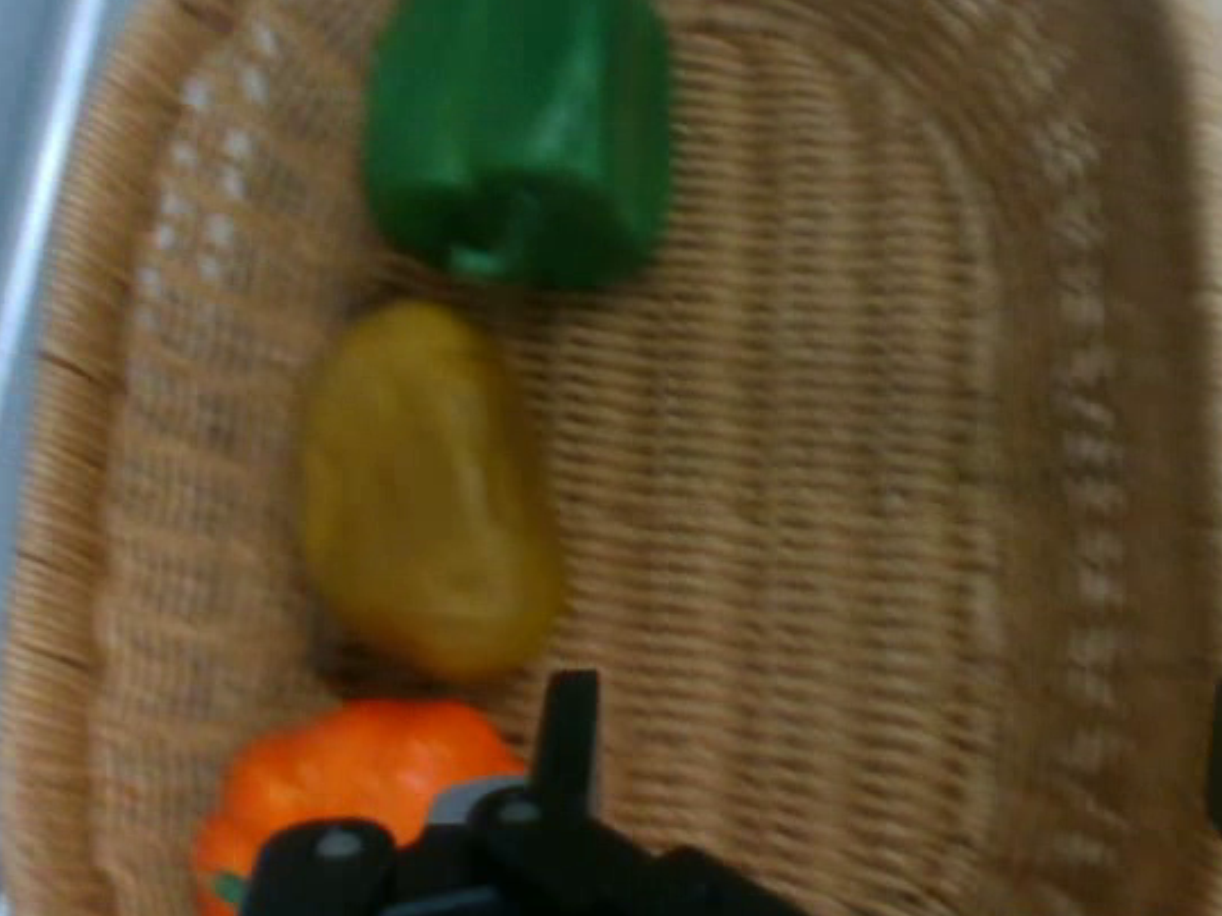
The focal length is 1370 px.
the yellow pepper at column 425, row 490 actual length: 0.094 m.
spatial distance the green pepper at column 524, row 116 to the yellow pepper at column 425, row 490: 0.089 m.
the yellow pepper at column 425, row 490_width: 0.059 m.
